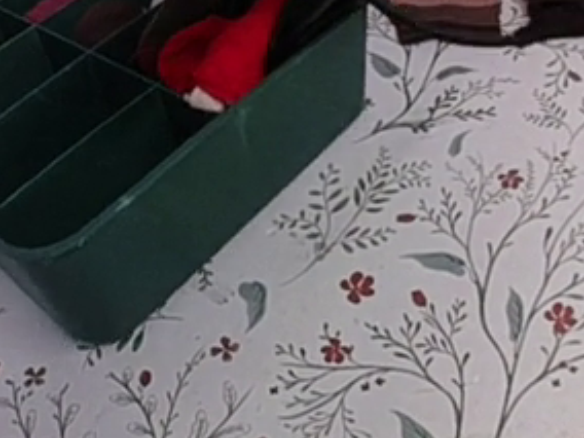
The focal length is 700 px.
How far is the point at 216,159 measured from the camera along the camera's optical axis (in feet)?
1.019

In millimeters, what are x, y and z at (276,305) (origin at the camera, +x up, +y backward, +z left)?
(-41, -330, 7)

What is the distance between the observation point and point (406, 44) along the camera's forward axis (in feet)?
1.481

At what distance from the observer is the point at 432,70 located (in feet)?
1.414

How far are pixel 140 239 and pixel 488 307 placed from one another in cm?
15.9

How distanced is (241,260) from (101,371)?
0.289 ft

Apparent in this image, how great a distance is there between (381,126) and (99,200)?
16.7 cm

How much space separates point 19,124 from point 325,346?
192mm

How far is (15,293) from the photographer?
0.351 meters

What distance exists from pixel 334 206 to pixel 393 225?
0.111ft

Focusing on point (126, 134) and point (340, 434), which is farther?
point (126, 134)

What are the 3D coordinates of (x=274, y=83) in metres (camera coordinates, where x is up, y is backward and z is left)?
(0.062, -0.316, 0.008)

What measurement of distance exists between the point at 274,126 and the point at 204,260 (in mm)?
75

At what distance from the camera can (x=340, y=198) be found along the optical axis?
0.369 metres

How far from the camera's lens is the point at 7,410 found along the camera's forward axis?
304mm

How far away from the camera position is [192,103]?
0.322 metres

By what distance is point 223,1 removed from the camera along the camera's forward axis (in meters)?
0.319

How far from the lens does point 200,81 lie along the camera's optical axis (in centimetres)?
31.6

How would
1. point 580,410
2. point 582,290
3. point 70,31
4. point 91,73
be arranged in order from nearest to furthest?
point 580,410 < point 582,290 < point 91,73 < point 70,31

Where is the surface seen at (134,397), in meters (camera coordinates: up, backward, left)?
(-0.081, -0.305, 0.070)

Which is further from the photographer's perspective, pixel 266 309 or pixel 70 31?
pixel 70 31

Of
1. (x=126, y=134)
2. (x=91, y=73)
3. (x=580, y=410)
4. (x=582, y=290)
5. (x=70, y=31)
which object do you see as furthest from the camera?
(x=70, y=31)

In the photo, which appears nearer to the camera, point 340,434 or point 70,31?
point 340,434
